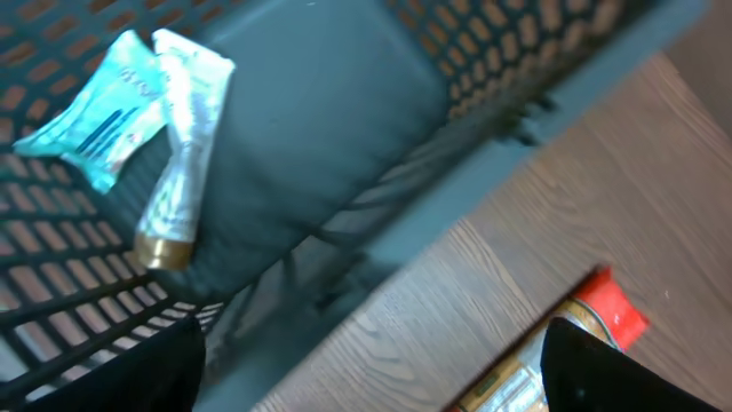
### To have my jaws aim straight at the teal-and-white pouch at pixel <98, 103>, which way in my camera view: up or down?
up

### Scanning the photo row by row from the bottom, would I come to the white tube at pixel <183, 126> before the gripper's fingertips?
no

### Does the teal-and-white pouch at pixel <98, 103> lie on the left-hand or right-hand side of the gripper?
left

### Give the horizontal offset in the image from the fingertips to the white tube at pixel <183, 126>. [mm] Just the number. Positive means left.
158

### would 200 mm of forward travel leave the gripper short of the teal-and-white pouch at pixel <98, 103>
yes

